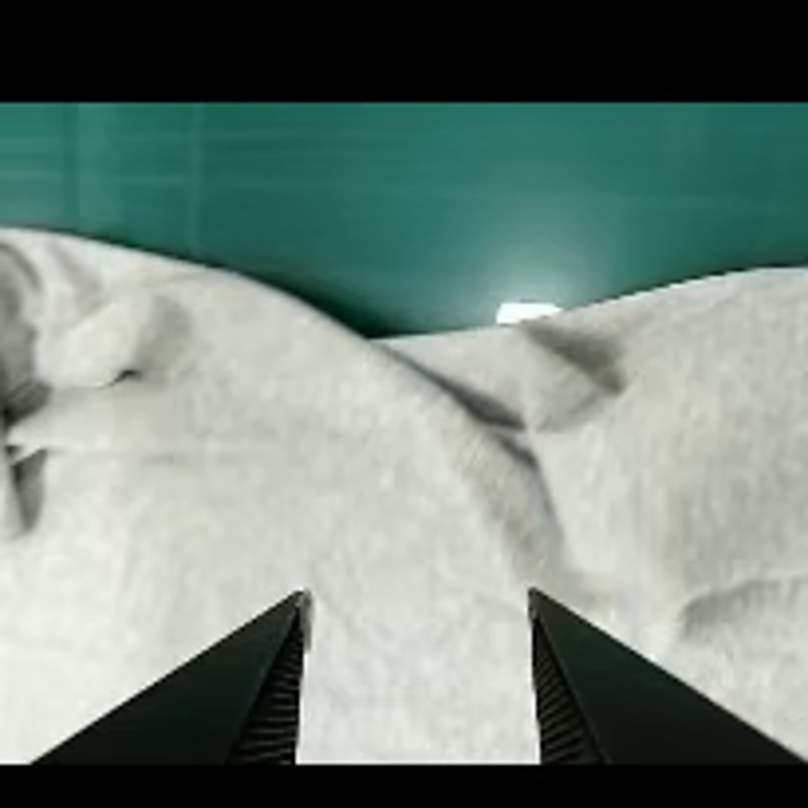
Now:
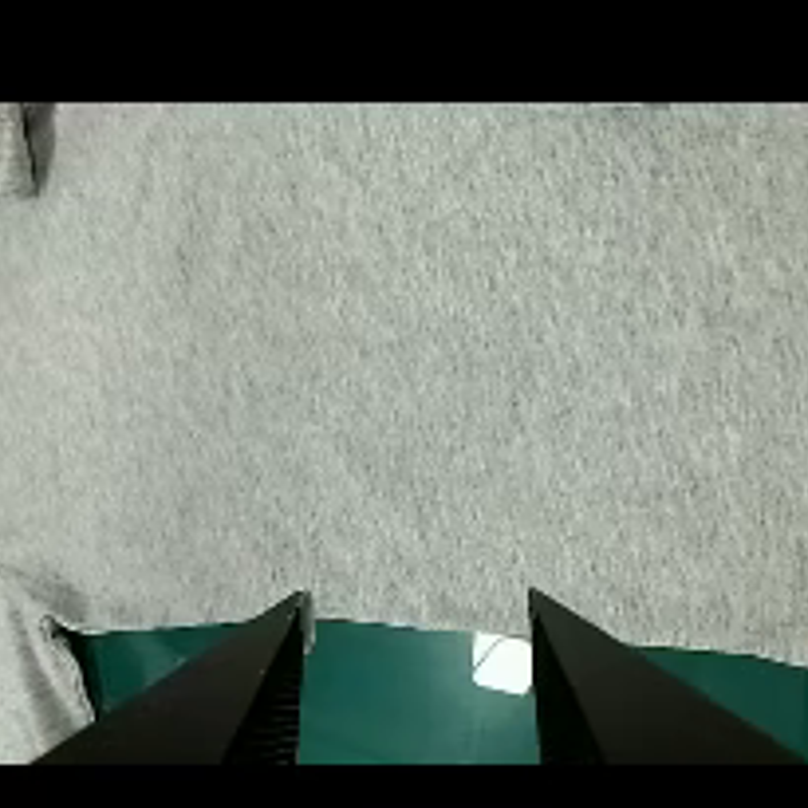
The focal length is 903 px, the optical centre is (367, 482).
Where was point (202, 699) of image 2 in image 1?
on the gripper
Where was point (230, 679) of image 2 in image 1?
on the gripper
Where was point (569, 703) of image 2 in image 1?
on the gripper
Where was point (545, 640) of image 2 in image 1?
on the gripper
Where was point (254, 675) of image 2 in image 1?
on the gripper
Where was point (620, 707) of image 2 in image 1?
on the gripper
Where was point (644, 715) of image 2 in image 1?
on the gripper
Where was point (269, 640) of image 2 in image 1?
on the gripper
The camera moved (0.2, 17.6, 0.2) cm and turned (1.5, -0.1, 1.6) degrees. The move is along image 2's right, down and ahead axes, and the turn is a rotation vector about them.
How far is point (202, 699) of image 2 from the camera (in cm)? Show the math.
Match in image 1: it moves with the camera, so can't triangulate
Depth by eye ≈ 11.8 cm
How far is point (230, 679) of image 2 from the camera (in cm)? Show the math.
Match in image 1: it moves with the camera, so can't triangulate
Depth by eye ≈ 12.5 cm
